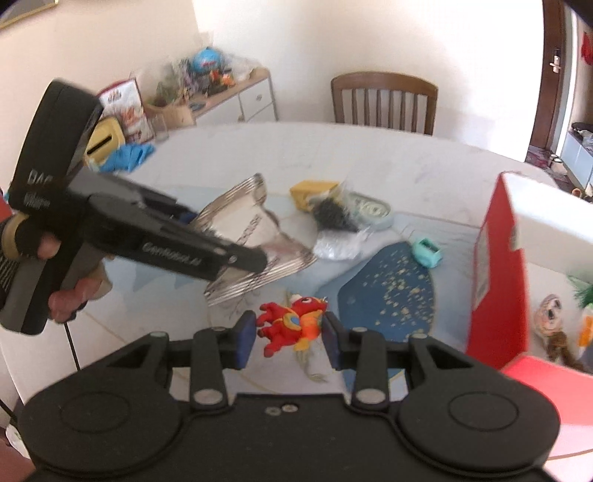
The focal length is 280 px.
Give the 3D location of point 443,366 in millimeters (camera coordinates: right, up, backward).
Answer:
(50, -37, -75)

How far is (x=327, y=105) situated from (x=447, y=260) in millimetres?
1127

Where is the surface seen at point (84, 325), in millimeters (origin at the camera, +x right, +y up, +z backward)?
(-281, -98, -288)

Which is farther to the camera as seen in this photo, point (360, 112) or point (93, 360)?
point (360, 112)

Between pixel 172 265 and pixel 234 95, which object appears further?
pixel 234 95

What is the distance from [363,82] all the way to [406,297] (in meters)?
1.024

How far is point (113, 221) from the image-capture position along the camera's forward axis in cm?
11.3

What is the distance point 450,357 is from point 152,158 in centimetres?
74.7

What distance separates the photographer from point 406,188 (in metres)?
0.390

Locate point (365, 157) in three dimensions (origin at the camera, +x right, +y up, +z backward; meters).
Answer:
(0.135, 0.174, -0.466)

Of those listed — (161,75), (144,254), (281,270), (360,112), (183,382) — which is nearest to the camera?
(144,254)

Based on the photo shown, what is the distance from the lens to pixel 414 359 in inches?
3.10

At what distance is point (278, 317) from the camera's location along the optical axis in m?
0.136

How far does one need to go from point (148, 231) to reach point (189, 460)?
0.365ft

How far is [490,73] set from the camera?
733 millimetres

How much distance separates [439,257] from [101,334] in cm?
41.2

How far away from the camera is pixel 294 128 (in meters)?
0.599

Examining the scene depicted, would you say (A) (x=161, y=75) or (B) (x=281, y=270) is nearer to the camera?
(B) (x=281, y=270)

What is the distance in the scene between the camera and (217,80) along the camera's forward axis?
989 mm

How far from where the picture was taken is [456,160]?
0.434 metres

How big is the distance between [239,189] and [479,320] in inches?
9.74

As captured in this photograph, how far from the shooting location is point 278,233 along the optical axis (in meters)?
0.217

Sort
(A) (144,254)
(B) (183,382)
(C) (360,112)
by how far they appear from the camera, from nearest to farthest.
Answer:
1. (A) (144,254)
2. (B) (183,382)
3. (C) (360,112)
